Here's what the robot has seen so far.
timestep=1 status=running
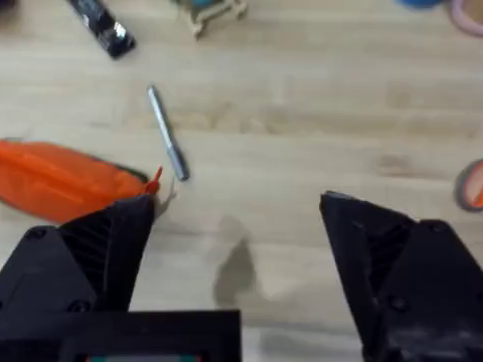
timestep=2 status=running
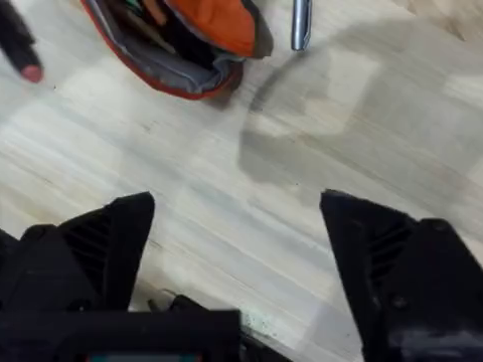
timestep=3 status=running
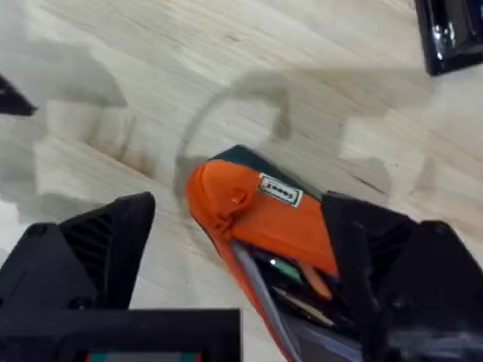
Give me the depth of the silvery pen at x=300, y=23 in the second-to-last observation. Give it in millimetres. approximately 311 mm
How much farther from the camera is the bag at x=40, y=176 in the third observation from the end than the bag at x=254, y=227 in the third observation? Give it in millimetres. 109 mm
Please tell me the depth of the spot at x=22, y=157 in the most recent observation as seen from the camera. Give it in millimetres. approximately 347 mm
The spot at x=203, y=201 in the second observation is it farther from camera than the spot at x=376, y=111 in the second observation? yes
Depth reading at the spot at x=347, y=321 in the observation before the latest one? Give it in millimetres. approximately 414 mm
